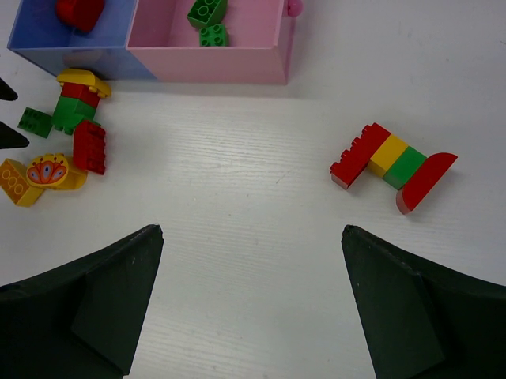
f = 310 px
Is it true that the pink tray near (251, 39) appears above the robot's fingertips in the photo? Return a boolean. True
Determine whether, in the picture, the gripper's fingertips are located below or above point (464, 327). Above
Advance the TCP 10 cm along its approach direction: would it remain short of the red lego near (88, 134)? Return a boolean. True
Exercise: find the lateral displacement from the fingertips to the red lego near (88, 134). Left: 0.197 m
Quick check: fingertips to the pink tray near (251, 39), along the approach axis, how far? 0.298 m
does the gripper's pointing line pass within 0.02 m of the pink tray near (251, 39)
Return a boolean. False
